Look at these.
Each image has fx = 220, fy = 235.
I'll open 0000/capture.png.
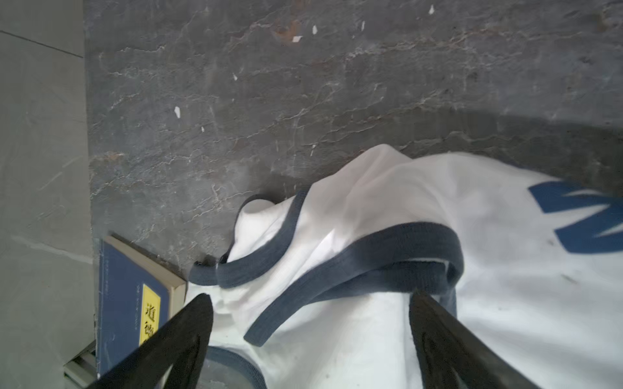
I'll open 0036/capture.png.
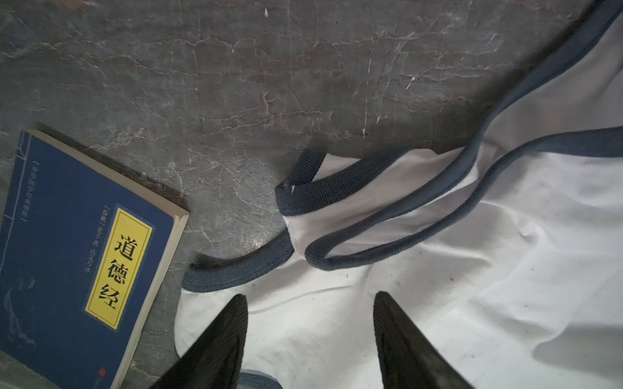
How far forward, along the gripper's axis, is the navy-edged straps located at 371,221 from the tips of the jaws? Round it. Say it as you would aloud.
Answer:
two inches
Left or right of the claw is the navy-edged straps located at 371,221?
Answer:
right
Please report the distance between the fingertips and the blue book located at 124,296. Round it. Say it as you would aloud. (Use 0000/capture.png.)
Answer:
eleven inches
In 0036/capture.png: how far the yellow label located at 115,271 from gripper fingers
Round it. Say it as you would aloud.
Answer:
seven inches
